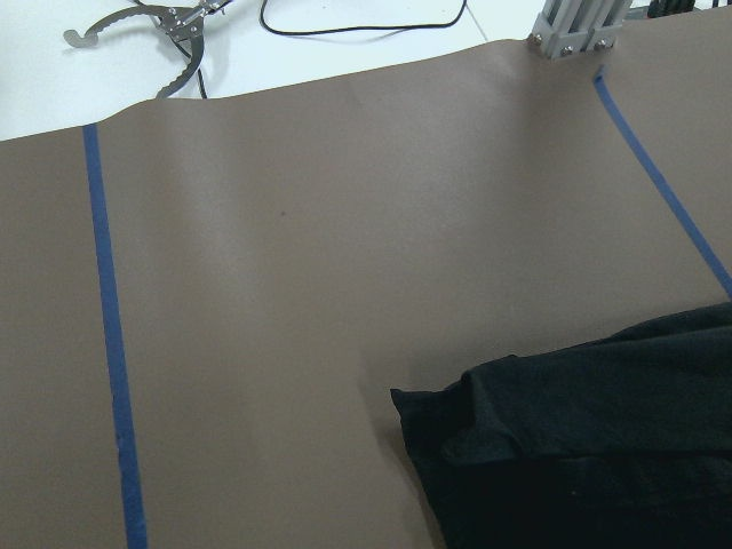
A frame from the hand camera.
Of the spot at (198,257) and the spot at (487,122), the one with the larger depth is the spot at (487,122).
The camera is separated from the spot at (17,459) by 30 centimeters.
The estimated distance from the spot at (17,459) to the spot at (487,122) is 39 centimeters.
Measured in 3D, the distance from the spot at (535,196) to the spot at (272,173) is 19 centimeters.
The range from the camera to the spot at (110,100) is 55 centimeters.
